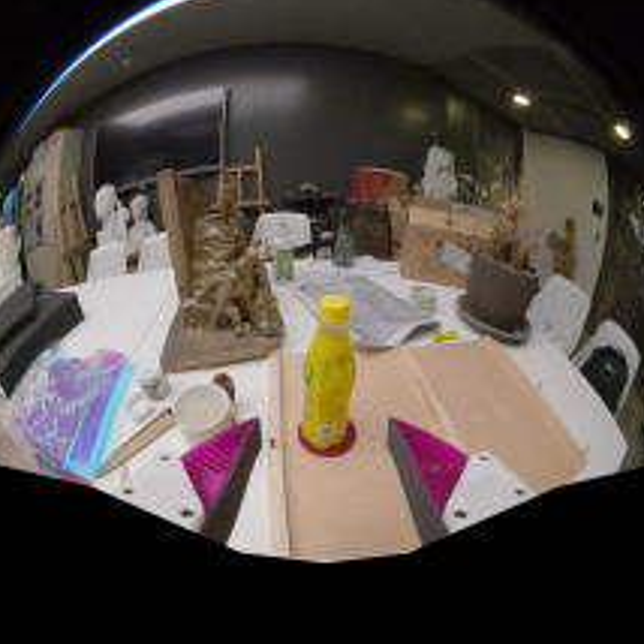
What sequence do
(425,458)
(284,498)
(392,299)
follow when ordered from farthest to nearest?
1. (392,299)
2. (284,498)
3. (425,458)

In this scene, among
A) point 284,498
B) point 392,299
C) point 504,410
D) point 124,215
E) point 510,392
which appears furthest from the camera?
point 124,215

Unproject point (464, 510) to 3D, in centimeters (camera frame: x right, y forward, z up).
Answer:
(4.8, 6.1, -6.4)

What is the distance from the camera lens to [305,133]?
193.8 cm

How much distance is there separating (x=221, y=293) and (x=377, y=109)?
8.339 ft

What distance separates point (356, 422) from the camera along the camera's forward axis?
0.405 metres

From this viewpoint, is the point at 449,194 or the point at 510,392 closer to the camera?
the point at 510,392

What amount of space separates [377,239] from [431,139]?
1.439 m

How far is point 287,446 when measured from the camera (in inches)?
14.14

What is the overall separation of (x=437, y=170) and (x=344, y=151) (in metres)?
0.877

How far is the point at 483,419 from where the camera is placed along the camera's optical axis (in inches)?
15.41

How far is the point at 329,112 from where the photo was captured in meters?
1.850

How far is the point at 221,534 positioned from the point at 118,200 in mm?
2847

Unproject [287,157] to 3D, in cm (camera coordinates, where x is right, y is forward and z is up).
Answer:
(-31.8, 203.5, 148.5)

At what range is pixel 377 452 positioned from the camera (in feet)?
1.158

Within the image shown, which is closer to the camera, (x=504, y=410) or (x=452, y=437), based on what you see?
(x=452, y=437)

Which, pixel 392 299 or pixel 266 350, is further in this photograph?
pixel 392 299

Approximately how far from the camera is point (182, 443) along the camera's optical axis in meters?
0.342

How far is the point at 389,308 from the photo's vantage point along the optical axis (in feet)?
2.339

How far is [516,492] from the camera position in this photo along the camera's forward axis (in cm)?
6.1

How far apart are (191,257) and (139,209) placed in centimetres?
205.0

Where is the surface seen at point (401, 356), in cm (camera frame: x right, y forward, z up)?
(17.2, 54.7, -7.4)

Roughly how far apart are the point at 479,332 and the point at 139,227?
2571mm
